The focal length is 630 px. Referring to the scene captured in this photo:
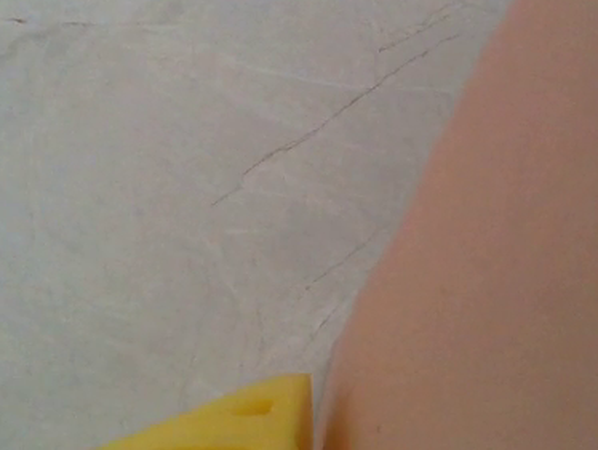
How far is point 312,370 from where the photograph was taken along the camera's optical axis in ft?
0.375

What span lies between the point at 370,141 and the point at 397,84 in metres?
0.018

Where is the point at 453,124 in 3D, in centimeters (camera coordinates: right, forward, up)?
(3.4, 13.6, 2.2)

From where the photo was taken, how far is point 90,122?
13.2cm

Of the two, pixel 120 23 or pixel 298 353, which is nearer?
pixel 298 353

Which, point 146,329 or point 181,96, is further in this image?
point 181,96

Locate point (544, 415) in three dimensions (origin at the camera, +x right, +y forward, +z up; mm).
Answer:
(27, 69, -21)

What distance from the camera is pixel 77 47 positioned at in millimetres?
140

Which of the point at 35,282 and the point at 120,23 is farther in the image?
the point at 120,23

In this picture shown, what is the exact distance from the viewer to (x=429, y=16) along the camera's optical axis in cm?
15.2

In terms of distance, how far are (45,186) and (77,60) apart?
32 millimetres

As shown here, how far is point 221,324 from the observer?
0.382ft

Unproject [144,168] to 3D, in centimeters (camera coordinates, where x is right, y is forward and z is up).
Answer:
(-3.1, 12.9, 1.2)

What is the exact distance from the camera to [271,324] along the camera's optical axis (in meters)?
0.117

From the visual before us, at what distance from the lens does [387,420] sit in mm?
82

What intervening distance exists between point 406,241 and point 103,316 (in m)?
0.056

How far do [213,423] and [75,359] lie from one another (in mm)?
45

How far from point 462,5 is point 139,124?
86 mm

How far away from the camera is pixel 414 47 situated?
0.147 metres

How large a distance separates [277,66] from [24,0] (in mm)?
60

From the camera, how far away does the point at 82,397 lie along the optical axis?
110 millimetres
